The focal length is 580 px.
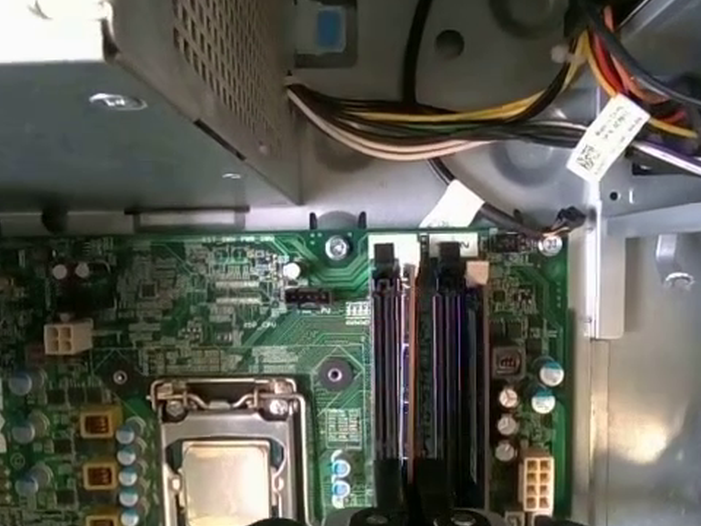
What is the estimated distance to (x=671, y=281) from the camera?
0.209m

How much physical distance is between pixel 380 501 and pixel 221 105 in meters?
0.092

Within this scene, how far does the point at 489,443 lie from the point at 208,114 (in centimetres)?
14.5

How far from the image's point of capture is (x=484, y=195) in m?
0.206

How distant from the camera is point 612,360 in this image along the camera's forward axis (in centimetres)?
21.2

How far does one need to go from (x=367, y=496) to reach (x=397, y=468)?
0.058 meters

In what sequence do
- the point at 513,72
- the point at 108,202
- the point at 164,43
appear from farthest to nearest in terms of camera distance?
the point at 513,72 → the point at 108,202 → the point at 164,43

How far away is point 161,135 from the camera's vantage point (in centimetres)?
8.8

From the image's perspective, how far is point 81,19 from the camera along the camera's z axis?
5.5 centimetres

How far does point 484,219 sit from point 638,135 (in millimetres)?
54

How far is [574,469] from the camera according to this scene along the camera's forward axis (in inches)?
8.14

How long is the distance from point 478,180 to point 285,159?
0.073 meters

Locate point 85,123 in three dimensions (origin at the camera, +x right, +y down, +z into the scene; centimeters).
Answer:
(-3.6, -1.9, 7.9)

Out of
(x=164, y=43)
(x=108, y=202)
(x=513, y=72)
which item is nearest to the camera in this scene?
(x=164, y=43)

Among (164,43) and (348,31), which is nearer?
(164,43)

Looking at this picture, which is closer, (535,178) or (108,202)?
(108,202)

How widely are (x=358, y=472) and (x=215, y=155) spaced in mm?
133

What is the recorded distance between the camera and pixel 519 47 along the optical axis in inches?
8.12

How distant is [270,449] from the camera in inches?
7.67

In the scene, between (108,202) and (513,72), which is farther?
(513,72)

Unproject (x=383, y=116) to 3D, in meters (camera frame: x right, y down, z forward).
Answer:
(0.011, -0.048, 0.192)

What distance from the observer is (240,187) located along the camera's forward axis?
0.496ft

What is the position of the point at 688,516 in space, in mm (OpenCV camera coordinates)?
(131, 98, 212)
